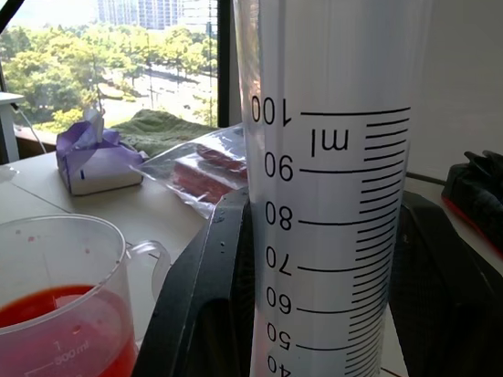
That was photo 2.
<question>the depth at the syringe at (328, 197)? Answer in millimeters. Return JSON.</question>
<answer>{"result_mm": 64}</answer>
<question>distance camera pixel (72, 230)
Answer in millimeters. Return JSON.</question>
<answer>{"result_mm": 213}</answer>
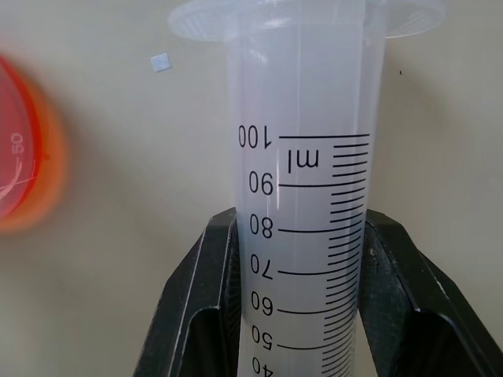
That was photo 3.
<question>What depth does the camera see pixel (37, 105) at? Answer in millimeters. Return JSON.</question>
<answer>{"result_mm": 99}</answer>
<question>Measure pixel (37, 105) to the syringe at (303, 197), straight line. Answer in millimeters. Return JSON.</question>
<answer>{"result_mm": 90}</answer>
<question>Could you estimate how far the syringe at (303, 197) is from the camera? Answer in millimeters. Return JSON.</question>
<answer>{"result_mm": 69}</answer>
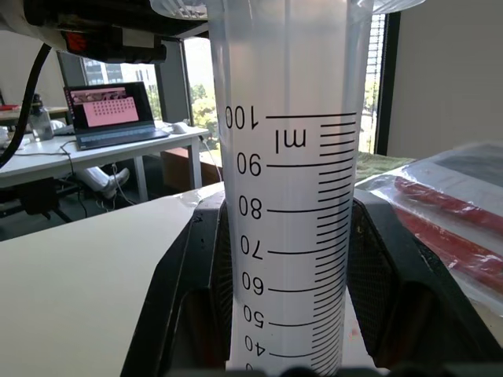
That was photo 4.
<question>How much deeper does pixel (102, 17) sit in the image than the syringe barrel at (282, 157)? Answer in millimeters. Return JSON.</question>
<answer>{"result_mm": 57}</answer>
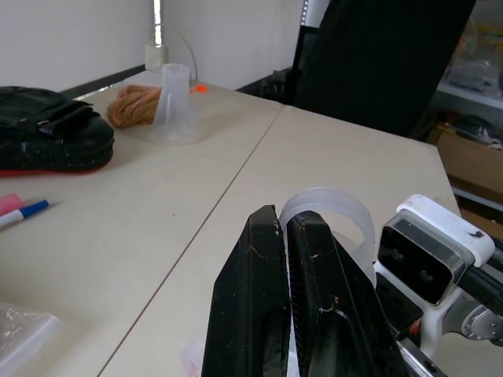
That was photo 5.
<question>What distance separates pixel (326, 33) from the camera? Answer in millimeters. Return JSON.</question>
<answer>{"result_mm": 871}</answer>
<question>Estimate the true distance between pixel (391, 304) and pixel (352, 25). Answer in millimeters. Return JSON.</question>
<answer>{"result_mm": 866}</answer>
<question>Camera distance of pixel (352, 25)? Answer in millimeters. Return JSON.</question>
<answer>{"result_mm": 842}</answer>
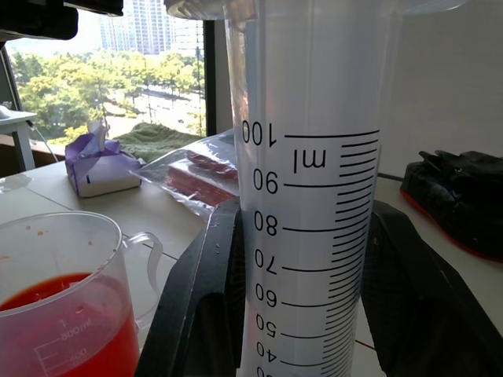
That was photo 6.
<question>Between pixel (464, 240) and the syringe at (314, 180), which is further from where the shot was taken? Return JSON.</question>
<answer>{"result": "pixel (464, 240)"}</answer>
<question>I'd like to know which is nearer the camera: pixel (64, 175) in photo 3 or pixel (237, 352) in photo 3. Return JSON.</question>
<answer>{"result": "pixel (237, 352) in photo 3"}</answer>
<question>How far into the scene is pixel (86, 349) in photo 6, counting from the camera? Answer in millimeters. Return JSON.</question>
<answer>{"result_mm": 168}</answer>
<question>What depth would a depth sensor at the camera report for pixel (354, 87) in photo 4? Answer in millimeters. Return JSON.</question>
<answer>{"result_mm": 66}</answer>
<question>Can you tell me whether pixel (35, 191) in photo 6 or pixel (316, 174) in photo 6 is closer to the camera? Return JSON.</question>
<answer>{"result": "pixel (316, 174) in photo 6"}</answer>
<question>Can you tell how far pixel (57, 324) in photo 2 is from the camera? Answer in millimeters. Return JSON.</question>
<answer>{"result_mm": 153}</answer>
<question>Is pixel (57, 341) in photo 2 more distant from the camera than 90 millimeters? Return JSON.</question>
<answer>{"result": true}</answer>
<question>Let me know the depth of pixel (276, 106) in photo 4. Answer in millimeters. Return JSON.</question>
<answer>{"result_mm": 63}</answer>
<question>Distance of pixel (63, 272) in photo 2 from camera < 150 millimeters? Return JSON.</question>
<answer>{"result": false}</answer>
